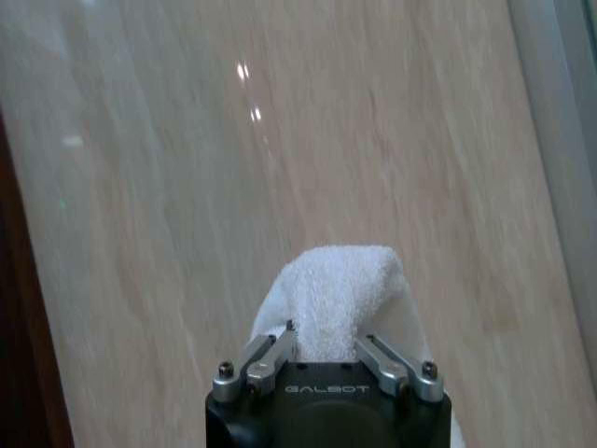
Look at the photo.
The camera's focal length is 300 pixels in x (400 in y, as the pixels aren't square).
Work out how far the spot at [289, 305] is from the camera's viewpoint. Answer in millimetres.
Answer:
roughly 201 mm
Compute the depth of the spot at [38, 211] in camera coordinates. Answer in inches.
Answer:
roughly 11.6 in
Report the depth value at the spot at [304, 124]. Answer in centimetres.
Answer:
roughly 29.3 cm
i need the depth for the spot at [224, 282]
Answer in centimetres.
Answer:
roughly 29.2 cm
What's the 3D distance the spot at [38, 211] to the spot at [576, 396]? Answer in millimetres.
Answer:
roughly 533 mm
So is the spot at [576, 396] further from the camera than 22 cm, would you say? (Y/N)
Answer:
Y
